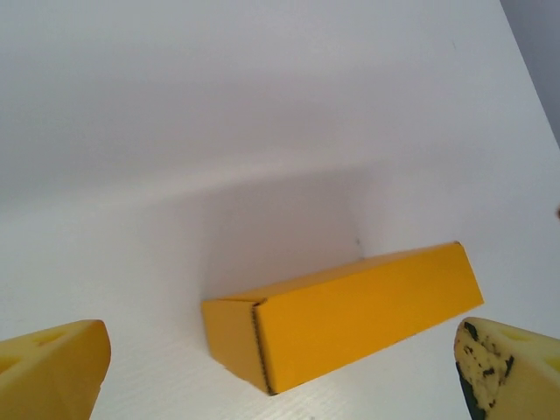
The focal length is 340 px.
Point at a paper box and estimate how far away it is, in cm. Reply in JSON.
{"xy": [281, 334], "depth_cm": 16.4}
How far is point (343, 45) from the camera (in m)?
0.36
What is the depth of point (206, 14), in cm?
29.7
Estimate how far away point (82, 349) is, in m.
0.08
